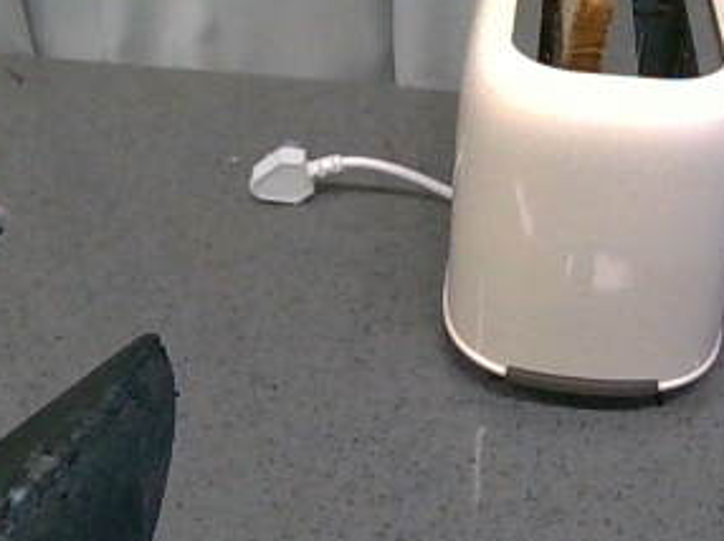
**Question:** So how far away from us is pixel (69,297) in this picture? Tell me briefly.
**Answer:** Pixel (69,297) is at a depth of 55.5 cm.

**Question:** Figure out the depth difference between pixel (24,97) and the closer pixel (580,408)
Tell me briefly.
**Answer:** Depth-wise, pixel (24,97) exceeds pixel (580,408) by 24.7 cm.

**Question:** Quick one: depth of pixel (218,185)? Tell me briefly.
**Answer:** From the viewpoint of this photo, pixel (218,185) is 63.1 cm away.

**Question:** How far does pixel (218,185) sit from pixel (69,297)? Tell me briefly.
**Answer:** Taking depth into account, pixel (69,297) and pixel (218,185) are 11.9 cm apart.

